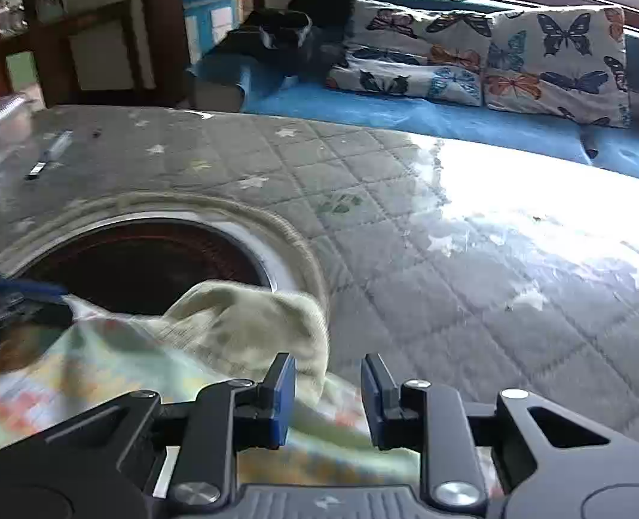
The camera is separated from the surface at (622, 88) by 4 ft.
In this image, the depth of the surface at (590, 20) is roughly 4 ft.
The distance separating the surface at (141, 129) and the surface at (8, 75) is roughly 13 ft.
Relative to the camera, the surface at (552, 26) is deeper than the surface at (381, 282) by 4 ft.
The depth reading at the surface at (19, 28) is 7 ft.
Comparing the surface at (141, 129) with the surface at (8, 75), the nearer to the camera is the surface at (141, 129).
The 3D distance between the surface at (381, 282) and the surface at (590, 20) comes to 6 ft.
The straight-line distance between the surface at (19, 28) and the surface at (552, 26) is 10 ft.
